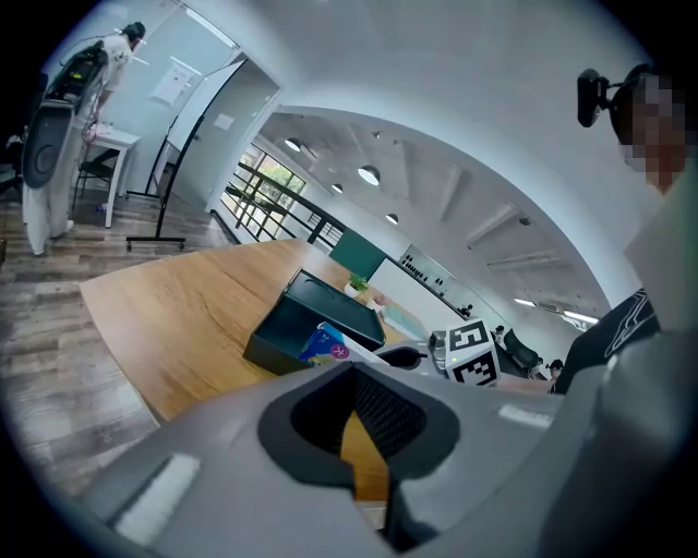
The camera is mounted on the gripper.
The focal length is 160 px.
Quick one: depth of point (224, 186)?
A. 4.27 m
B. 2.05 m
B

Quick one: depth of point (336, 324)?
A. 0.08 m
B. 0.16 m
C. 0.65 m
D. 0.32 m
D

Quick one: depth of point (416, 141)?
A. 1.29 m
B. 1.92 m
A

